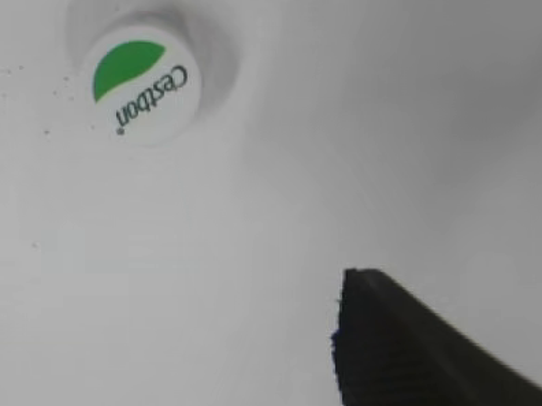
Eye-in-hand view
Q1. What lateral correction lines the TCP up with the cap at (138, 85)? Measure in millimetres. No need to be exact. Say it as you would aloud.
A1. left: six millimetres

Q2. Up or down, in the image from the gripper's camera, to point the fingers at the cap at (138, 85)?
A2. up

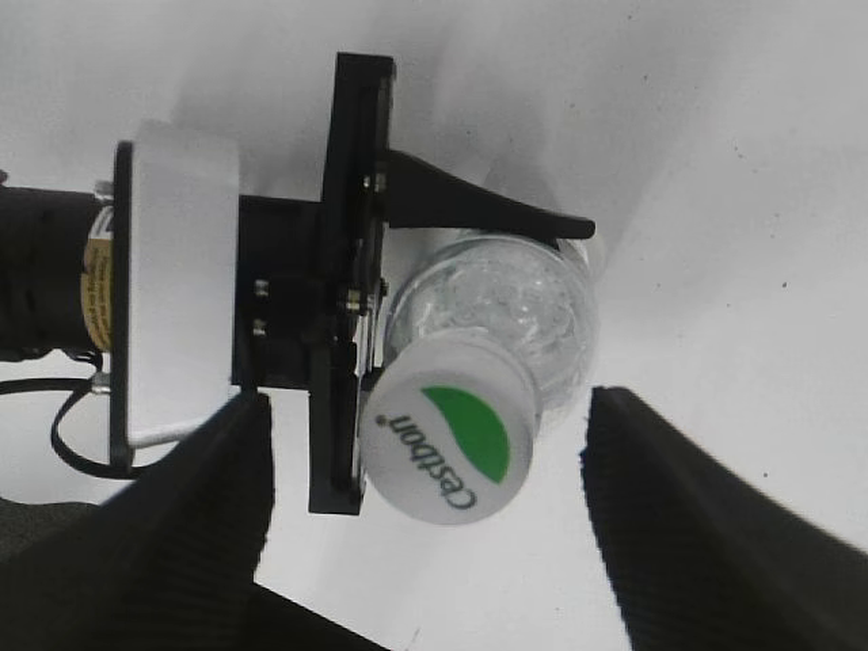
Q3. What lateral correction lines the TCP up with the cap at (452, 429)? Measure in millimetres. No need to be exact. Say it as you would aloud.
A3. right: three millimetres

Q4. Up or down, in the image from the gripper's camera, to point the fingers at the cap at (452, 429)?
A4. up

